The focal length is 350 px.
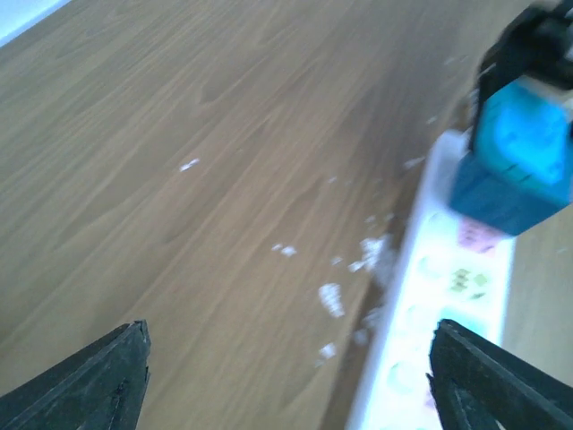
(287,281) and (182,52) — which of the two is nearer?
(287,281)

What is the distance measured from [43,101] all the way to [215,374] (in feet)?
1.031

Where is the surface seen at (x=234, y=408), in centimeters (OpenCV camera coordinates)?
(-3.5, 13.0, 24.0)

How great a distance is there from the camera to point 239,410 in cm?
23.9

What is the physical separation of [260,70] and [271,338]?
28.6cm

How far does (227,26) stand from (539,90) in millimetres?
336

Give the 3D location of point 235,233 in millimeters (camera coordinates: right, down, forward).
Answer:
(-42, 12, 299)

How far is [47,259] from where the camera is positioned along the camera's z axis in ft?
0.907

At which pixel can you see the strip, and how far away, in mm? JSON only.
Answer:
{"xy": [410, 331], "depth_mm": 242}

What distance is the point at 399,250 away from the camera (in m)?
0.303

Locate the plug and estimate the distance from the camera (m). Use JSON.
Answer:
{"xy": [520, 162], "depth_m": 0.217}

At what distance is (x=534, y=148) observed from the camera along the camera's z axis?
223mm

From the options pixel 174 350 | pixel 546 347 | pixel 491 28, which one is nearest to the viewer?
pixel 174 350

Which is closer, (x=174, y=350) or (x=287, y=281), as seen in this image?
(x=174, y=350)

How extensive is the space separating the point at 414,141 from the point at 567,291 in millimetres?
189

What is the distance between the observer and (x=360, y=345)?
0.265 metres

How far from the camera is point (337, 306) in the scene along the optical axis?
0.909ft

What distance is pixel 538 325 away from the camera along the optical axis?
0.282m

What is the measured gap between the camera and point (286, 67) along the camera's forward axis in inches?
15.56
